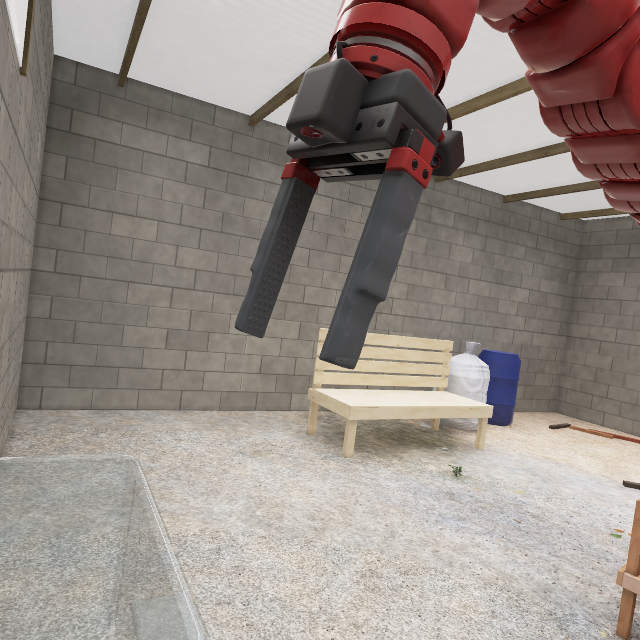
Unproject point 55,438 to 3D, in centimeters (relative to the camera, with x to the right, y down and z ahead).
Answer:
(-194.2, 87.0, 354.1)

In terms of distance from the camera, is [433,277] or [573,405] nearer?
[433,277]

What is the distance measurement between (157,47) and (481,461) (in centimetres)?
435.5

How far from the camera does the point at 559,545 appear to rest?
2.84m

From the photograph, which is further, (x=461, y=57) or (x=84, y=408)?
(x=84, y=408)

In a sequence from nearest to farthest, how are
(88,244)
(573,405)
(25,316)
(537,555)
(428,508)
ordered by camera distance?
(537,555)
(428,508)
(25,316)
(88,244)
(573,405)

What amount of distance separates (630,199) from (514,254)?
683.3cm

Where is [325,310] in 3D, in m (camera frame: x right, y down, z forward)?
(0.062, -0.107, 5.437)

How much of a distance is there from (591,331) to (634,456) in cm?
233.9

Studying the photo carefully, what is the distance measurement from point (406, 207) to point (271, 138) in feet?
16.67

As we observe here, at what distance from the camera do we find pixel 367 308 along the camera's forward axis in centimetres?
23.5

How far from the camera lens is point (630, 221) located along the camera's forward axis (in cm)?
678.4

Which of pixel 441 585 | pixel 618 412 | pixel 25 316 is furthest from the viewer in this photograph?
pixel 618 412

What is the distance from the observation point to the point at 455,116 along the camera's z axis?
3.98 m

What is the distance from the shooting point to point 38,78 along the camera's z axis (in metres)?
2.88

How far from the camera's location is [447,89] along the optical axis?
372.4 cm

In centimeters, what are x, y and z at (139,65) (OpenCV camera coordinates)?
(-149.8, -211.2, 400.4)

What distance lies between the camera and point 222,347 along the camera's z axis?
4917 mm

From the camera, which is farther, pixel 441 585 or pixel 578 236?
pixel 578 236

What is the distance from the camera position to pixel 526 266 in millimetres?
6905

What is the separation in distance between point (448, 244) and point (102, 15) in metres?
4.41

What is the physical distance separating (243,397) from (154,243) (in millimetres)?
1792

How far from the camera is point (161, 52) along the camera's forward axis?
3725 mm
